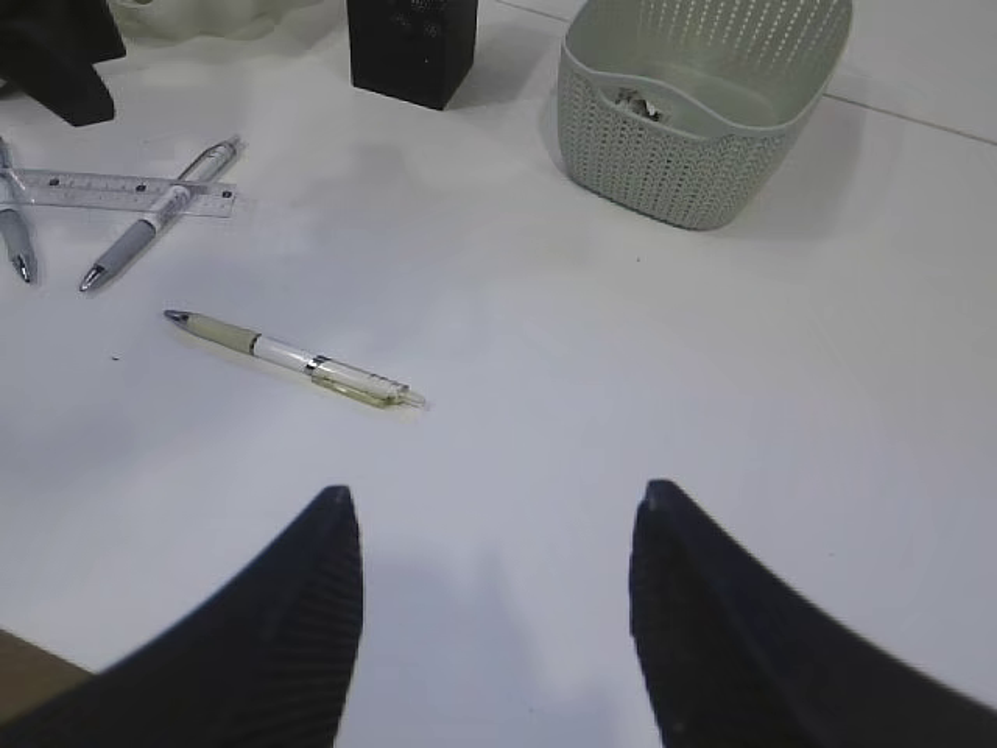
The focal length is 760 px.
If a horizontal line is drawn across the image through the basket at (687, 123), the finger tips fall below it.
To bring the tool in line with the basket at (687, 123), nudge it right.
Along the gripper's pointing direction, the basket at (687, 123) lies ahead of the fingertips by 34.8 cm.
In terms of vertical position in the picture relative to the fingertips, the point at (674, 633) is further down.
